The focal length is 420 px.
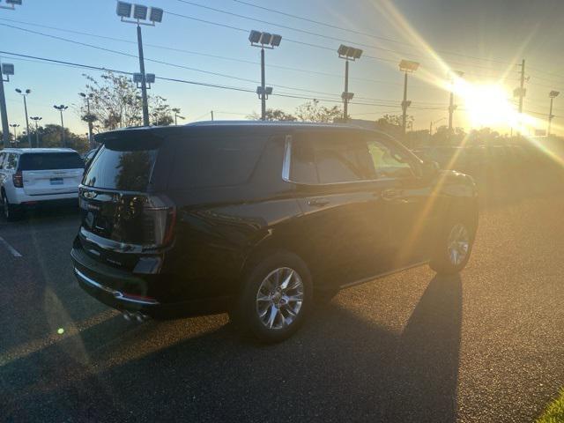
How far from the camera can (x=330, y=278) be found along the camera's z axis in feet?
13.1

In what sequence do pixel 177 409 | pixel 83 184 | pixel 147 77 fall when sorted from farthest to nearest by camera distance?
pixel 147 77 → pixel 83 184 → pixel 177 409

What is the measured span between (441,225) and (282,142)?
2490 millimetres

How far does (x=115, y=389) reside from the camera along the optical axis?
292 cm

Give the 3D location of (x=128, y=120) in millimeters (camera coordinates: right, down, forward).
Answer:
(-13621, -8079, 36938)

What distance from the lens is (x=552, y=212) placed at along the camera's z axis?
32.9ft

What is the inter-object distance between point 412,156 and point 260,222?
2322 millimetres

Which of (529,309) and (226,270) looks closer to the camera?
(226,270)

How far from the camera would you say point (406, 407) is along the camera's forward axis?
2701mm

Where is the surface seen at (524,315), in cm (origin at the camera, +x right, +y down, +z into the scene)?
(240, 102, 412)

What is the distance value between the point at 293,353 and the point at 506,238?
559 centimetres

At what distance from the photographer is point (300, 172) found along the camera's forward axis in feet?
12.2

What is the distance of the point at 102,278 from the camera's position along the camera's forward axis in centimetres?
322

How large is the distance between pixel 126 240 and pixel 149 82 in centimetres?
3194

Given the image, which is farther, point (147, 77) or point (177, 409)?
point (147, 77)

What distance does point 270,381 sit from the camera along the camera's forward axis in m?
3.03

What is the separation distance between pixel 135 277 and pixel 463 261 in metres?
4.23

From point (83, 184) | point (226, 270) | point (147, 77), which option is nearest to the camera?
point (226, 270)

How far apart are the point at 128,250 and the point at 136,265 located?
5.5 inches

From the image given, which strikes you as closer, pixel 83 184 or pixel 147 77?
pixel 83 184

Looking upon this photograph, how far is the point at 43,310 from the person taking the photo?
434cm

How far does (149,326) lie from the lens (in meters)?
3.93

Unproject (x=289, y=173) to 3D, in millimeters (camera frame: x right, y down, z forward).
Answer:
(65, -333, 3627)
